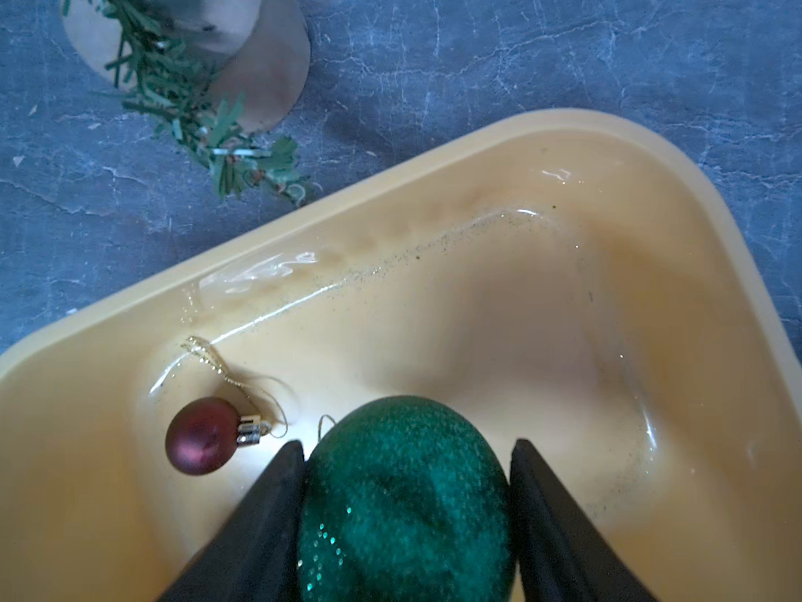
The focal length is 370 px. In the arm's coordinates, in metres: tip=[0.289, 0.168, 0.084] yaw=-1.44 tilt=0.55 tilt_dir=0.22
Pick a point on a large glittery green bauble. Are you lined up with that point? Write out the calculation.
Large glittery green bauble: at (403, 533)
Where the gripper would land: (414, 472)
Error right in the image ~ -0.001 m
Error up in the image ~ 0.001 m
Image right, in the arm's axes = (cos(yaw), sin(yaw)) = (cos(-1.44), sin(-1.44)) = (0.130, -0.991)
Image up, in the arm's axes = (-sin(yaw), cos(yaw)) = (0.991, 0.130)
Move = error right * image right + error up * image up = -0.001 * (0.130, -0.991) + 0.001 * (0.991, 0.130) = (0.001, 0.001) m
Target = tip + move = (0.289, 0.168) + (0.001, 0.001) = (0.290, 0.169) m
Distance to move = sqrt(0.001**2 + 0.001**2) = 0.001 m
Lined up (within 0.02 m)? 0.001 < 0.02, so yes
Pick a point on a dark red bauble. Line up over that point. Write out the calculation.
Dark red bauble: at (203, 429)
Where the gripper would land: (414, 472)
Error right in the image ~ -0.088 m
Error up in the image ~ -0.010 m (as if seen from straight overhead; perspective puts the point's pixel above the landing spot)
Image right, in the arm's axes = (cos(yaw), sin(yaw)) = (cos(-1.44), sin(-1.44)) = (0.130, -0.991)
Image up, in the arm's axes = (-sin(yaw), cos(yaw)) = (0.991, 0.130)
Move = error right * image right + error up * image up = -0.088 * (0.130, -0.991) + (-0.010) * (0.991, 0.130) = (-0.021, 0.086) m
Target = tip + move = (0.289, 0.168) + (-0.021, 0.086) = (0.268, 0.254) m
Distance to move = sqrt((-0.021)**2 + 0.086**2) = 0.089 m
Lined up already (within 0.02 m)? 0.089 >= 0.02, so no
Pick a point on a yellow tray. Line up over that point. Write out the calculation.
Yellow tray: at (529, 278)
Where the gripper would land: (414, 472)
Error right in the image ~ 0.047 m
Error up in the image ~ 0.049 m
Image right, in the arm's axes = (cos(yaw), sin(yaw)) = (cos(-1.44), sin(-1.44)) = (0.130, -0.991)
Image up, in the arm's axes = (-sin(yaw), cos(yaw)) = (0.991, 0.130)
Move = error right * image right + error up * image up = 0.047 * (0.130, -0.991) + 0.049 * (0.991, 0.130) = (0.055, -0.040) m
Target = tip + move = (0.289, 0.168) + (0.055, -0.040) = (0.344, 0.128) m
Distance to move = sqrt(0.055**2 + (-0.040)**2) = 0.068 m
Lined up already (within 0.02 m)? 0.068 >= 0.02, so no
